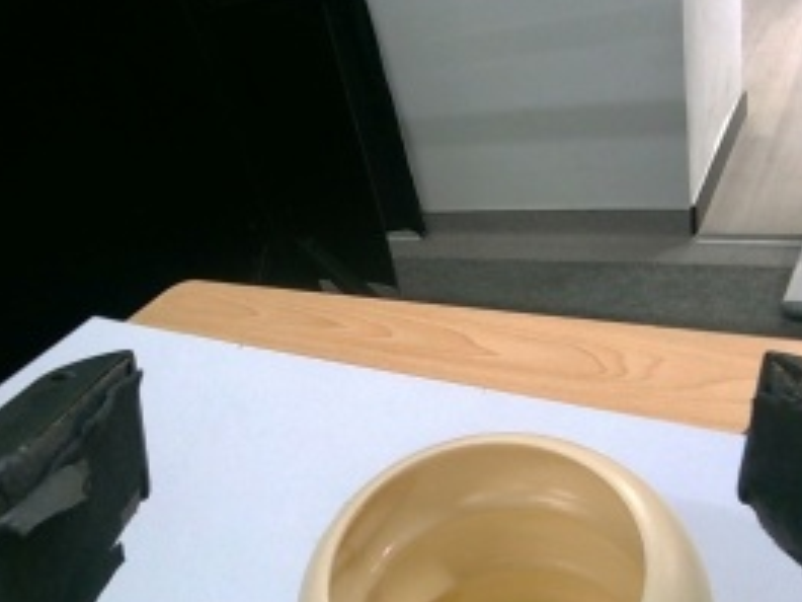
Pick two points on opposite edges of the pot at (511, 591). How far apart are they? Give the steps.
True size ≈ 9.7 cm
Edge pixels: (305, 574), (706, 574)
Apparent size = 706 − 305 = 401 px
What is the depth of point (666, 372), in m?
0.368
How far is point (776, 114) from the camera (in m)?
2.059
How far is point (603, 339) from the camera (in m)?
0.406
